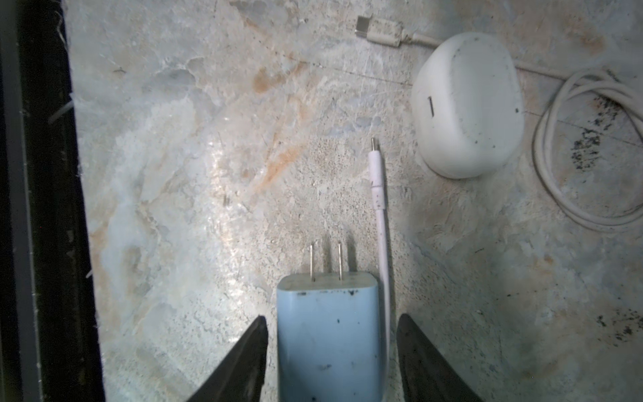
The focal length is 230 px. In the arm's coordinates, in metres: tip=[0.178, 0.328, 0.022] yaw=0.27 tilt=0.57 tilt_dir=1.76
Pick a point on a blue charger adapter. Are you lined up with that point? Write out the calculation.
Blue charger adapter: pixel (327, 347)
Spot straight below the gripper: (328, 327)
Gap right in the image ≈ -0.001 m
Gap up in the image ≈ -0.005 m
Image right, in the arm's axes = (cos(yaw), sin(yaw)) = (cos(0.27), sin(0.27)) = (0.964, 0.267)
Image up, in the arm's axes = (-sin(yaw), cos(yaw)) = (-0.267, 0.964)
Move = gap right · image right + gap up · image up = -0.001 · (0.964, 0.267) + (-0.005) · (-0.267, 0.964) = (0.000, -0.005) m
New position = tip + move = (0.178, 0.328) + (0.000, -0.005) = (0.178, 0.323) m
Distance to move = √(0.000² + (-0.005)²) = 0.005 m
Lined up (within 0.02 m)? 0.005 < 0.02, so yes
